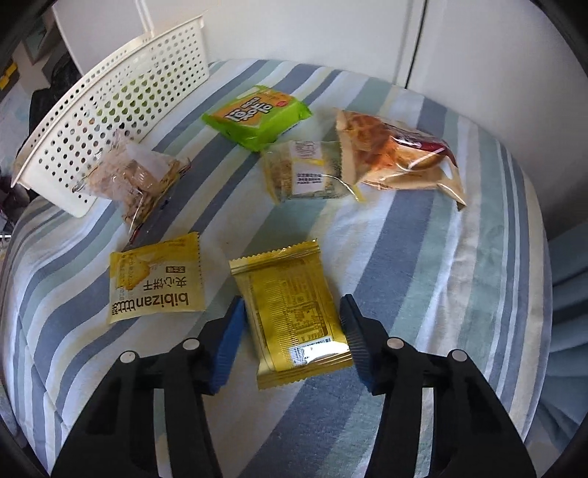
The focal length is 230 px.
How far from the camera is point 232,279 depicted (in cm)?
13.4

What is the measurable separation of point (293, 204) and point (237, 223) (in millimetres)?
39

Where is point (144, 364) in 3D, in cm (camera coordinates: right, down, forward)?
(-5.5, 4.5, 6.2)

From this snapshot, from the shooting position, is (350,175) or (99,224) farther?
(99,224)

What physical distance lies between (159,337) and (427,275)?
17.3 centimetres

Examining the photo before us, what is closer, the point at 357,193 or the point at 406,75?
the point at 357,193

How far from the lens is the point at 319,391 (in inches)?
3.93

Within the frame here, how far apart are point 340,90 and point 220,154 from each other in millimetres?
146

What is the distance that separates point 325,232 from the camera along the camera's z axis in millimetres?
142

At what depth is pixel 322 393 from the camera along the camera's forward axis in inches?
3.89

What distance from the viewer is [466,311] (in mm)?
113

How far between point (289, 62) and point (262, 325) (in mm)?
301

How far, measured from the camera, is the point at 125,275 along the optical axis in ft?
0.39

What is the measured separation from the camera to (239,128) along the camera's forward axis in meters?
0.15

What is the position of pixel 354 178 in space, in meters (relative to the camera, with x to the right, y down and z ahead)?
(0.037, -0.039, 0.132)

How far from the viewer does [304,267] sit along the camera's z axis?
12.5 cm

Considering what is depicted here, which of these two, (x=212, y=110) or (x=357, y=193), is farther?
(x=212, y=110)

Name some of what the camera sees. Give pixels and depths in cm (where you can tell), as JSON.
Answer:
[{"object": "small clear packet", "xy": [305, 173]}, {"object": "pastry bag", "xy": [397, 154], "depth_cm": 12.9}, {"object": "yellow bibizan packet", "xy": [156, 283], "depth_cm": 11.9}, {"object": "gold packet", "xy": [294, 312], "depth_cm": 11.3}, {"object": "green packet", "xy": [257, 116], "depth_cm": 15.5}, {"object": "cream perforated basket", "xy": [110, 106]}]
